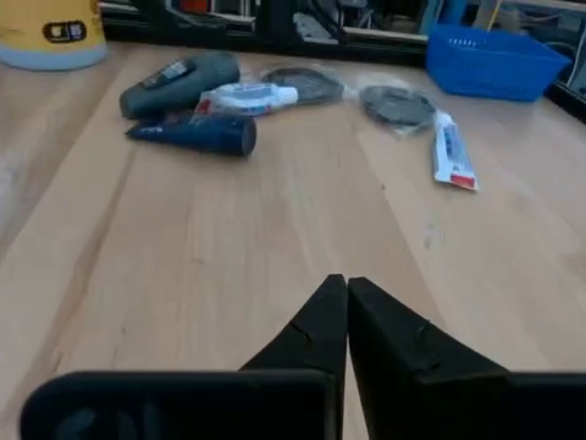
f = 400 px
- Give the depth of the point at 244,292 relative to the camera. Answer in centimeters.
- 21.7 centimeters, roughly.
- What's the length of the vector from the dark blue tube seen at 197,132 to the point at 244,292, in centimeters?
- About 14.9 centimeters.
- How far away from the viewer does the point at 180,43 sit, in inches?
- 19.8 inches, roughly.
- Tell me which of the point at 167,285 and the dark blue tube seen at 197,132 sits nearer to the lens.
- The point at 167,285 is closest.
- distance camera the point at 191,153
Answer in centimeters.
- Estimated at 31.9 centimeters.
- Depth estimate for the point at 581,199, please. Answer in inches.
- It's 13.1 inches away.
